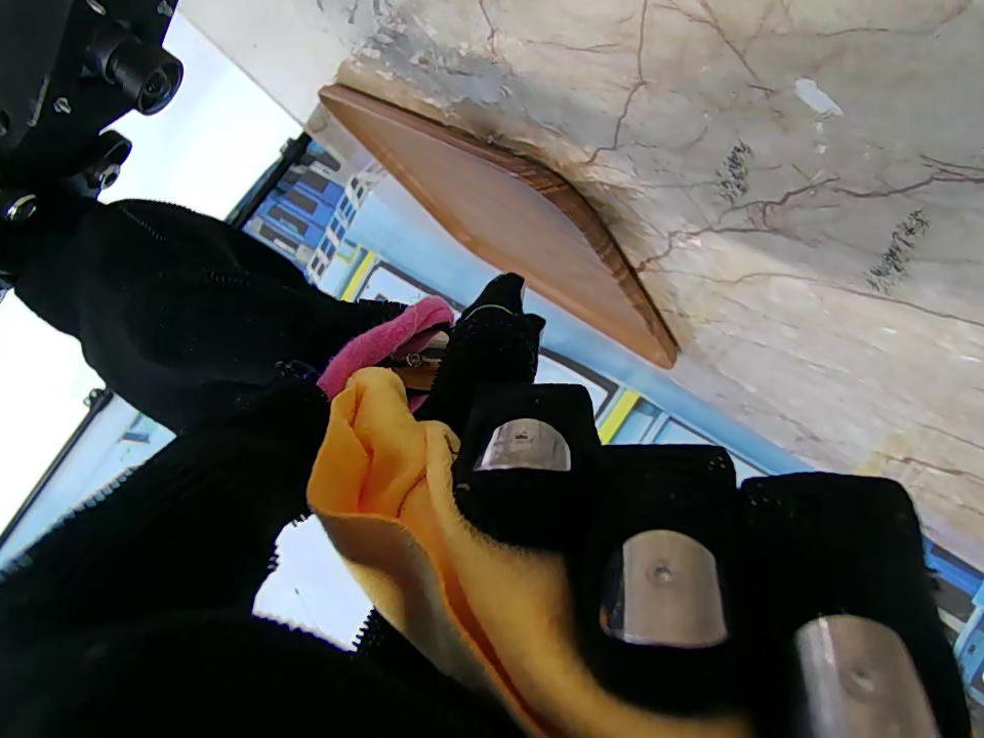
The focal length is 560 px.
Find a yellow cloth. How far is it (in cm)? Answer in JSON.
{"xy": [473, 596], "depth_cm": 6.7}
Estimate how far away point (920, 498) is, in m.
0.340
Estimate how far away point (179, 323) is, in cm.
13.5
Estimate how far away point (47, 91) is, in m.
0.135
